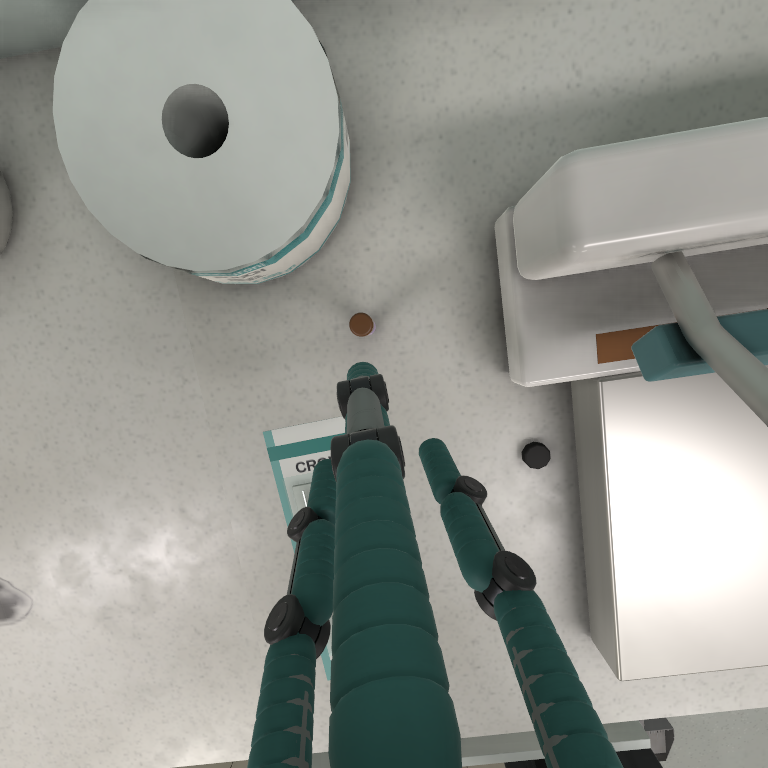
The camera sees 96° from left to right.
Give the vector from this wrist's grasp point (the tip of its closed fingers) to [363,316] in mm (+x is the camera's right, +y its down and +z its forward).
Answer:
(-9, -73, 38)

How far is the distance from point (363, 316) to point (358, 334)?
0.037 feet

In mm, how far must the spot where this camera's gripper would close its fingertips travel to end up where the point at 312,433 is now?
124

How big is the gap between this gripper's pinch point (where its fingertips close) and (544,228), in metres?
0.139

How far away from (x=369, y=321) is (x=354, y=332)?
1.1 centimetres

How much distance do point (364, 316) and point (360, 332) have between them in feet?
0.033

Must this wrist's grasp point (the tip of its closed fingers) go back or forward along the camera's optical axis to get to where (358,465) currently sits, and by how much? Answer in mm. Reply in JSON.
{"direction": "back", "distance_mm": 97}

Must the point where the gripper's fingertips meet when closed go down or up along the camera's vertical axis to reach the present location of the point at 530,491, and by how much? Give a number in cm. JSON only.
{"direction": "down", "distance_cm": 5.8}

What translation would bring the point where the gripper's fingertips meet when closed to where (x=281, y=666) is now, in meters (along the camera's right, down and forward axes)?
(-0.027, 0.052, -0.072)

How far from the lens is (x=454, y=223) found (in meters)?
0.259

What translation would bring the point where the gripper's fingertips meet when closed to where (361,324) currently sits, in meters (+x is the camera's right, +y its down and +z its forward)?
(-0.010, -0.068, 0.038)

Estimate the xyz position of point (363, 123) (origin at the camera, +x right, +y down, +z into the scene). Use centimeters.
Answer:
(-1.5, -19.0, 25.0)

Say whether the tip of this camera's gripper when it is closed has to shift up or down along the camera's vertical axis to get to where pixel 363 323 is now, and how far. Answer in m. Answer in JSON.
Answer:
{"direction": "up", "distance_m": 0.069}

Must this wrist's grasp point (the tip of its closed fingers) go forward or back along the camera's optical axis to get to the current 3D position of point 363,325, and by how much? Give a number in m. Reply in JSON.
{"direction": "forward", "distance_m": 0.038}

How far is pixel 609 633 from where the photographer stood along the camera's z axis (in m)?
0.269

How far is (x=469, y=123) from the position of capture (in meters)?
0.249

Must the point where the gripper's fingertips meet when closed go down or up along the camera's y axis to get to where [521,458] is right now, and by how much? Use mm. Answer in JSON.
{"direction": "down", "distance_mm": 30}

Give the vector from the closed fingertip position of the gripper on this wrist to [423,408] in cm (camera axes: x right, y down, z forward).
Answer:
(3.6, -1.2, 10.6)

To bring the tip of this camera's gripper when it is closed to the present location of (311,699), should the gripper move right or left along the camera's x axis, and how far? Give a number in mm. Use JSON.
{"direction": "left", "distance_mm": 17}

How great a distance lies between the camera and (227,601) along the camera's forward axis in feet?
1.010
